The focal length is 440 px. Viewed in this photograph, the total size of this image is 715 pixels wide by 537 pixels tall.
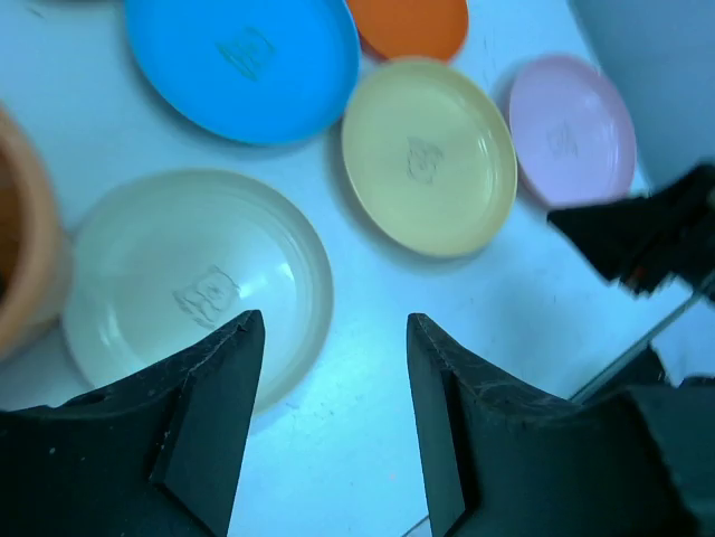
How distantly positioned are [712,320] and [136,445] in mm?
753

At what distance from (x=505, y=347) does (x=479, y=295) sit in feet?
0.205

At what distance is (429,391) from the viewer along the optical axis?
10.1cm

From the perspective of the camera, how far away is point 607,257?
33.0cm

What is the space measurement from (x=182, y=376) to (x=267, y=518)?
1.072 feet

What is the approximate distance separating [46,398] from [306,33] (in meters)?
0.379

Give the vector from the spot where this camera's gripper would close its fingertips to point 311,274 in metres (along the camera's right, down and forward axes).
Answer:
(-0.029, -0.015, 0.244)

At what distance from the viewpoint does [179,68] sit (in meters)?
0.366

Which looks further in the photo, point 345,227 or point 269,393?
point 345,227

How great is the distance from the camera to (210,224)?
0.364 m

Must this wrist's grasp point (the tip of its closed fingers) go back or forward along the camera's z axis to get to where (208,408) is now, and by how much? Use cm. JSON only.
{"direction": "back", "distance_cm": 5.6}

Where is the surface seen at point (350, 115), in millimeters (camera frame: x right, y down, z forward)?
(1, -144, 403)

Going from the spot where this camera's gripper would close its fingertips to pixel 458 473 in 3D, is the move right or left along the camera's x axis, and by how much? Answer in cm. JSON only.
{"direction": "right", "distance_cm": 2.4}

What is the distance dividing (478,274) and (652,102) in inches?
14.85

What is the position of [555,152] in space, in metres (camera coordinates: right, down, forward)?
(0.247, -0.144, 0.521)

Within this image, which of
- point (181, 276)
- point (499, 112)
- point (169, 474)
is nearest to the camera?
point (169, 474)

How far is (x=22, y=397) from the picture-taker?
306 mm

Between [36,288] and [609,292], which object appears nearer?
[36,288]

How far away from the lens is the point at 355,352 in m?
0.403

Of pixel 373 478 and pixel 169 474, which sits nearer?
pixel 169 474

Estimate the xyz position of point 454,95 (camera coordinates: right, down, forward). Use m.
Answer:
(0.112, -0.188, 0.464)

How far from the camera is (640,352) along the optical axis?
1.758 feet

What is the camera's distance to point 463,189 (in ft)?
1.519

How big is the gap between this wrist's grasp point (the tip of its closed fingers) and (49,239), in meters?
0.125

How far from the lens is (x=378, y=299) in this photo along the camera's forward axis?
16.41 inches

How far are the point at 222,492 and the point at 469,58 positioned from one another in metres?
0.516

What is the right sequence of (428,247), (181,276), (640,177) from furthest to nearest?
(640,177)
(428,247)
(181,276)
